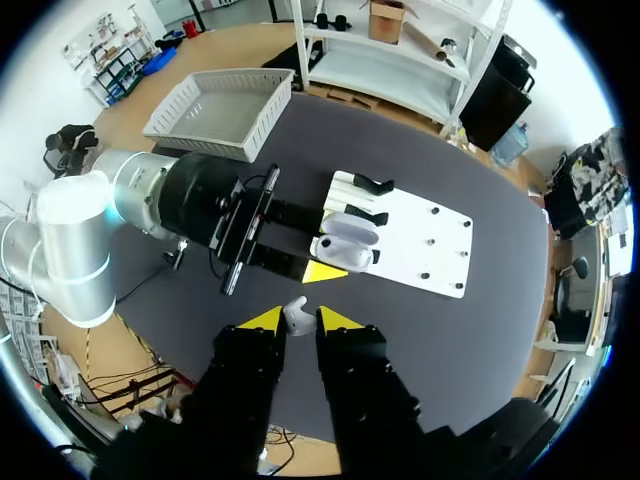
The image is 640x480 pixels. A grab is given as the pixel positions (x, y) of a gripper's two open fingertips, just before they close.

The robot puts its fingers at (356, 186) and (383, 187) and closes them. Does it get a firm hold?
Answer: No

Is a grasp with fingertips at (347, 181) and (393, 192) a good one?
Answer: Yes

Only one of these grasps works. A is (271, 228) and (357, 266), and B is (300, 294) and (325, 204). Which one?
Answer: B

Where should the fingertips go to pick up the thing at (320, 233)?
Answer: [[300, 295], [325, 203]]

